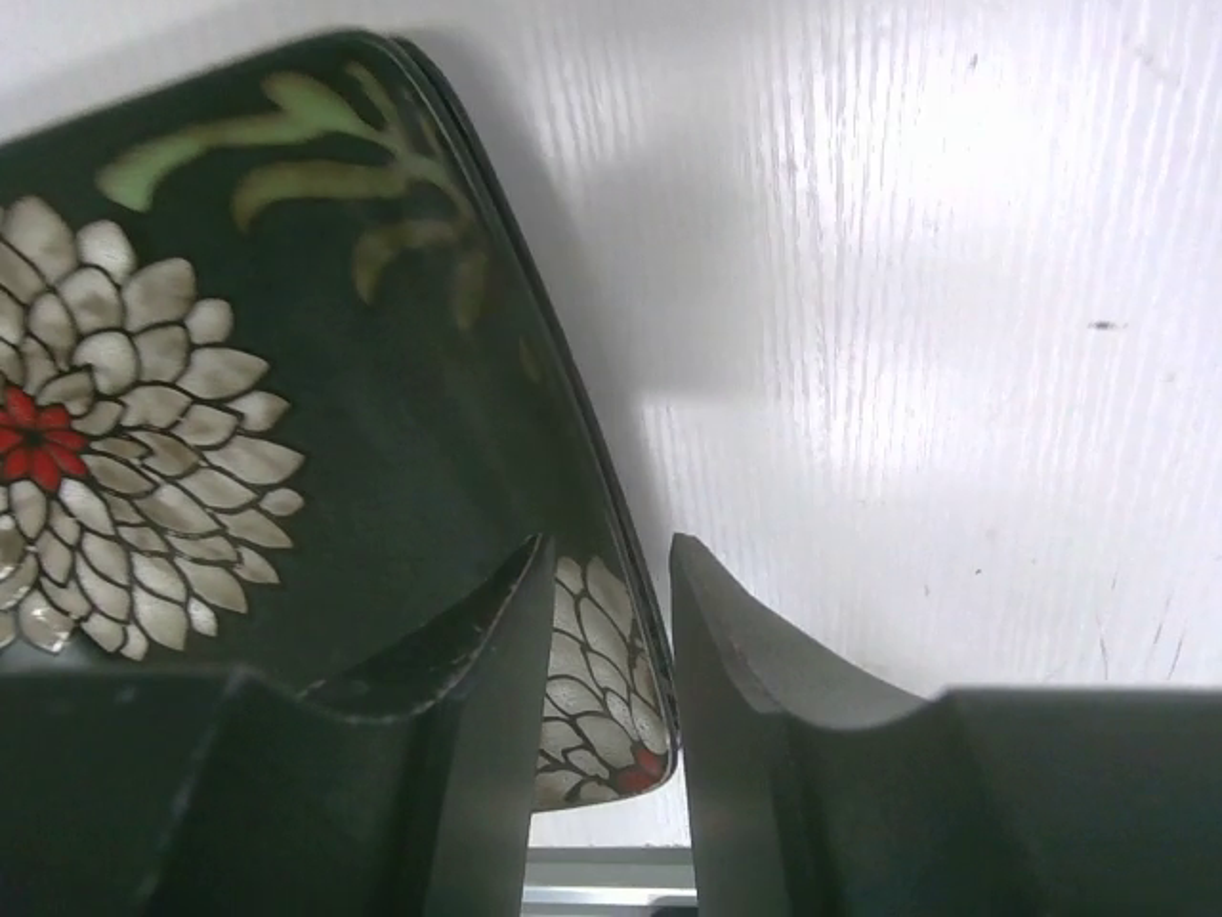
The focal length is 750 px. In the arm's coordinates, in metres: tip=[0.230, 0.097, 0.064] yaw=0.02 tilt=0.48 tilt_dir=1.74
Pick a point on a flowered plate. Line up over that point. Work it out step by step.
Flowered plate: pixel (294, 409)
Going straight down, the gripper lands at: (622, 470)
Offset right in the picture: about -0.079 m
Offset up in the picture: about 0.018 m
Picture right, in the arm's axes = (cos(yaw), sin(yaw)) = (cos(0.02), sin(0.02)) = (1.000, 0.020)
Picture up, in the arm's axes = (-sin(yaw), cos(yaw)) = (-0.020, 1.000)
Move = offset right * picture right + offset up * picture up = -0.079 * (1.000, 0.020) + 0.018 * (-0.020, 1.000) = (-0.079, 0.016) m
New position = tip + move = (0.230, 0.097) + (-0.079, 0.016) = (0.151, 0.113) m
Distance to move = sqrt((-0.079)^2 + 0.016^2) = 0.081 m
Lined up already (within 0.02 m)? 0.081 >= 0.02, so no
